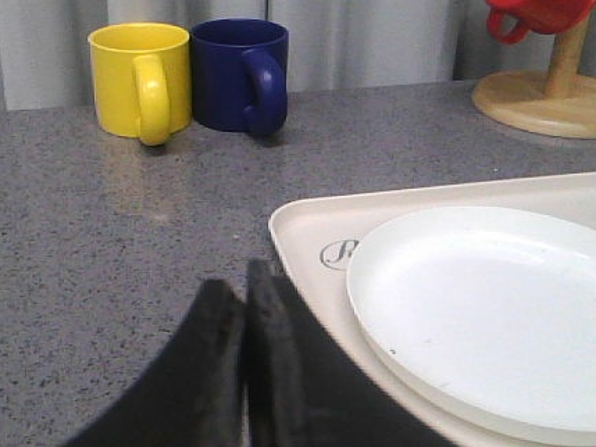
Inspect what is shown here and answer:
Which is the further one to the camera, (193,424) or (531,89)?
(531,89)

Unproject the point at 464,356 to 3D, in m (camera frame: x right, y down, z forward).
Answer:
(0.085, 0.068, 0.368)

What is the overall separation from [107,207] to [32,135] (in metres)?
0.159

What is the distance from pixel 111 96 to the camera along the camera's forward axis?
57.4 cm

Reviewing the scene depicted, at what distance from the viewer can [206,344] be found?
92 millimetres

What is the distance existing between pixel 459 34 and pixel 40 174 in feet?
1.464

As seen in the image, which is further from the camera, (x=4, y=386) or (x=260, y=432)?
(x=4, y=386)

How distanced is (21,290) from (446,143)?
1.206 ft

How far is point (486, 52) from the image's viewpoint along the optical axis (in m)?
0.738

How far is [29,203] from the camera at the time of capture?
1.605 feet

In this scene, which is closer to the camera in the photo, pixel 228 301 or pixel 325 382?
pixel 325 382

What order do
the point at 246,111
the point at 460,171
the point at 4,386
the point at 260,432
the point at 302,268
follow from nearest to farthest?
the point at 260,432 < the point at 4,386 < the point at 302,268 < the point at 460,171 < the point at 246,111

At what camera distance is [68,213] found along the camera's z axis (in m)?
0.479

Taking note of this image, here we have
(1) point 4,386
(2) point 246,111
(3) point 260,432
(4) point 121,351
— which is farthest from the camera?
(2) point 246,111

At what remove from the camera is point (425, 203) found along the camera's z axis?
499 mm

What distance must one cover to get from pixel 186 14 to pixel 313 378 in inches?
24.79

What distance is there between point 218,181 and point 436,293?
19.7cm

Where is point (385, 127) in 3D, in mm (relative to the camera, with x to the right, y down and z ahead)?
(79, -88, 622)

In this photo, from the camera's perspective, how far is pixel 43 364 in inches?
13.76

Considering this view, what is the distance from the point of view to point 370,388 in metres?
0.082

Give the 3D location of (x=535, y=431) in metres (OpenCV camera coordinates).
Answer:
(0.103, 0.089, 0.317)

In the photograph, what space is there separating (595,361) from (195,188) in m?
0.287

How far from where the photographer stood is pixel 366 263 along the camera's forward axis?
418mm
